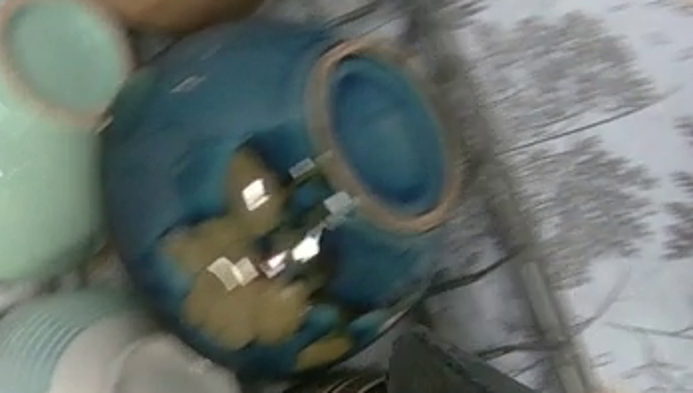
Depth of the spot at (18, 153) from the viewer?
The distance from the camera to the spot at (18, 153) is 26.5cm.

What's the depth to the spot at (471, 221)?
From the viewpoint of this photo, the spot at (471, 221) is 34.9cm away.

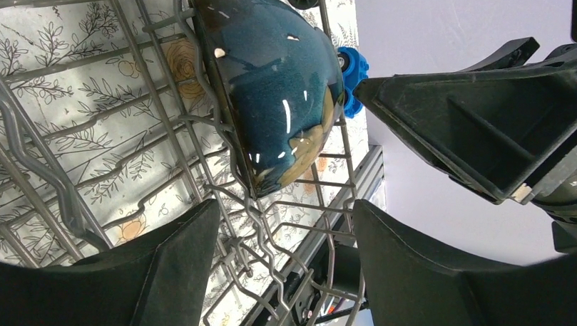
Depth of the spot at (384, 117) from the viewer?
The distance from the camera to the spot at (384, 117) is 16.4cm.

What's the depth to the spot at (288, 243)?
From the viewpoint of this photo, the spot at (288, 243) is 35.8cm away.

